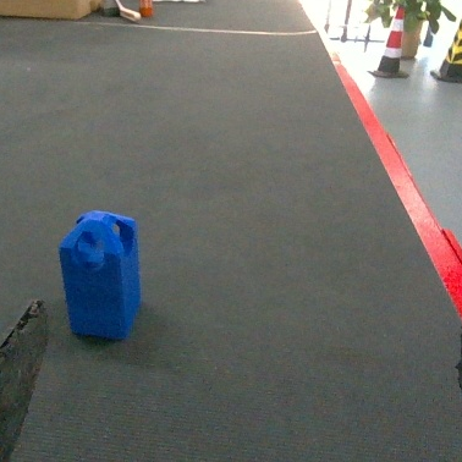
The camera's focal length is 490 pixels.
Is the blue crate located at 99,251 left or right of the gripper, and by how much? left 8.1 centimeters
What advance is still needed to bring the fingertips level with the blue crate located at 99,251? approximately 19.3 centimeters
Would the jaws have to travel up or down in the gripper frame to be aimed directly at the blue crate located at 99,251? down
